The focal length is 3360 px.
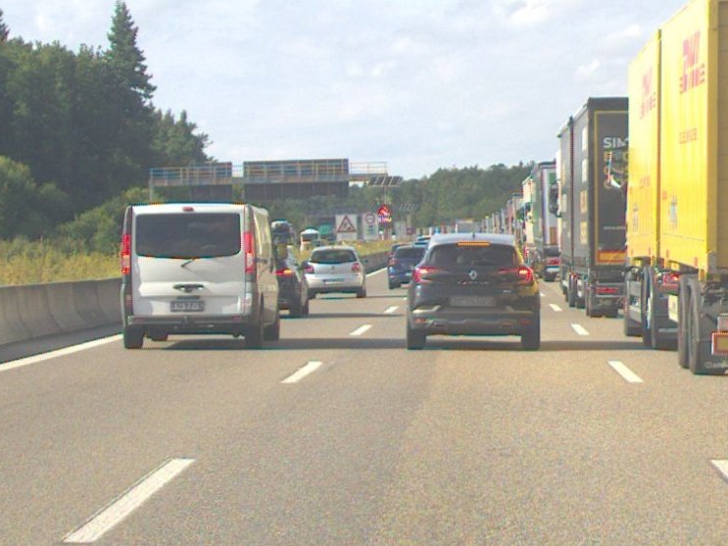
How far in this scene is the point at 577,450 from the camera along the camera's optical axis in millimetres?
23551

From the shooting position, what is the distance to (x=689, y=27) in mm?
41836

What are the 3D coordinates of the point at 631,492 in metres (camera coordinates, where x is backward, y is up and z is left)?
(-19.63, -1.28, -1.57)

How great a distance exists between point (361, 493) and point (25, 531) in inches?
114

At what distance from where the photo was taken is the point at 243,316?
44.3 metres

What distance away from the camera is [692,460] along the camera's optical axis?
22292mm

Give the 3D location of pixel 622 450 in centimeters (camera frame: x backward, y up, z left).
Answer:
(-2348, -124, -181)

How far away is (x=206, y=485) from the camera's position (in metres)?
20.2

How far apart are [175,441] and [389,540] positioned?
7994 mm

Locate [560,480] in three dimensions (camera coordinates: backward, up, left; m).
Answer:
(-20.56, -1.26, -1.21)

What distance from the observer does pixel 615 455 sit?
901 inches

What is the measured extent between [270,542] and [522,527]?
1.49 metres

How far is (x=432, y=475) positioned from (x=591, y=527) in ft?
11.7

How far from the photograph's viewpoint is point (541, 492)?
19.6m

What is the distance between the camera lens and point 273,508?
18893mm

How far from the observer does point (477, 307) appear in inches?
1702

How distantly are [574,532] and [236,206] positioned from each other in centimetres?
2744
